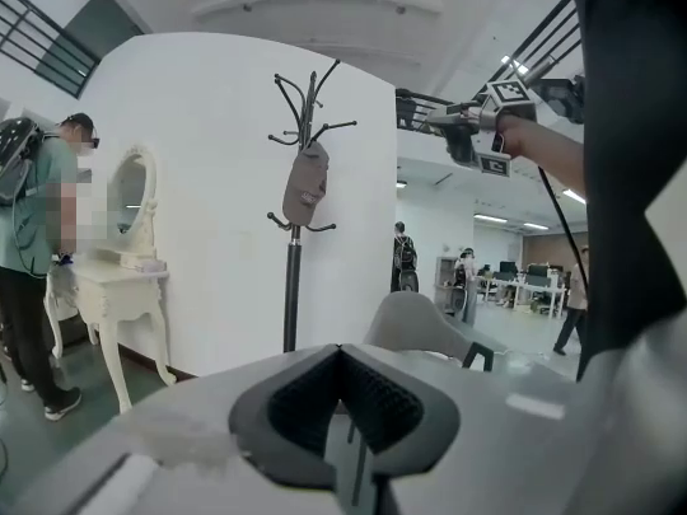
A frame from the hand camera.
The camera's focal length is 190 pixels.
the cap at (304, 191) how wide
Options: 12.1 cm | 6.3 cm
12.1 cm

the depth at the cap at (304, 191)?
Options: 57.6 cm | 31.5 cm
57.6 cm

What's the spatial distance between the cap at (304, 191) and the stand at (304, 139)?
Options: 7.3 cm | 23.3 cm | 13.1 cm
23.3 cm

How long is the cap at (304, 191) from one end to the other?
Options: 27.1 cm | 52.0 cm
27.1 cm

